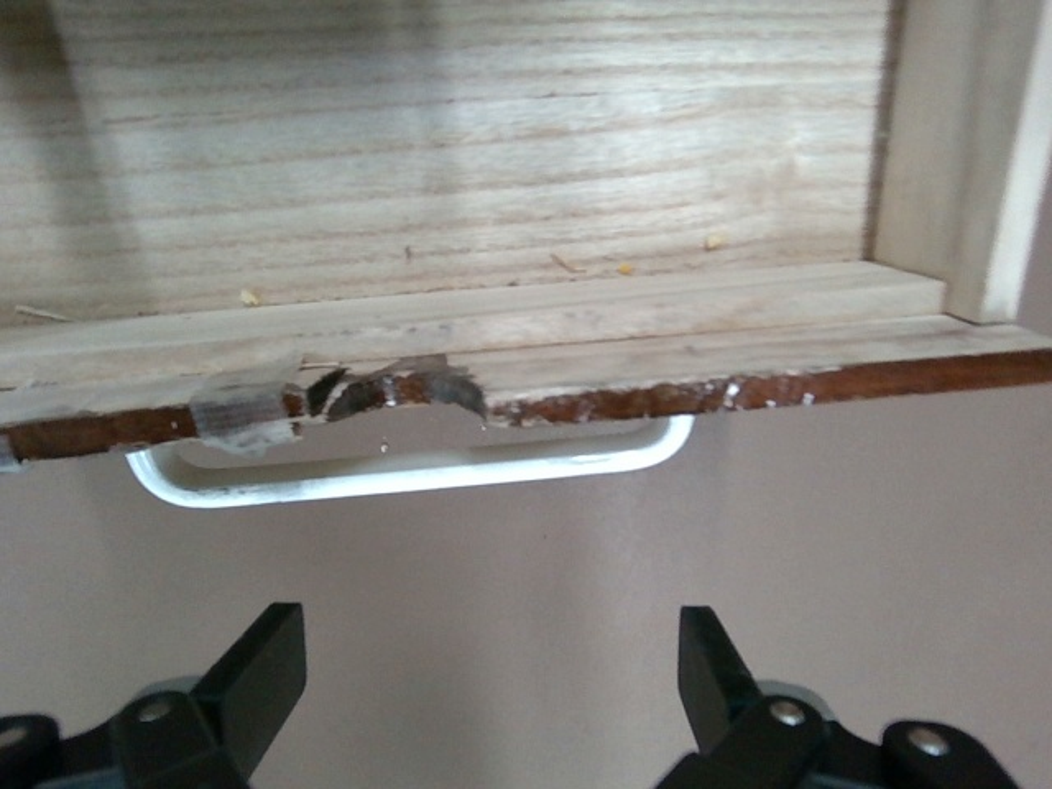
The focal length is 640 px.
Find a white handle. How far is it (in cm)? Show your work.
Pixel: (166, 475)
Endpoints: (139, 479), (678, 448)
Size in the image = √((678 − 139)² + (479 − 448)²) = 540 px
True size ≈ 17.7 cm
Depth = focal length × true size / size in the image = 640 × 17.7 / 540 = 21.0 cm
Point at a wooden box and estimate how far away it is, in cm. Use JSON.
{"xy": [286, 214], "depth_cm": 22.8}
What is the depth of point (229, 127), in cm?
21.8
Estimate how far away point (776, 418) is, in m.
0.356
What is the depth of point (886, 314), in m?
0.186
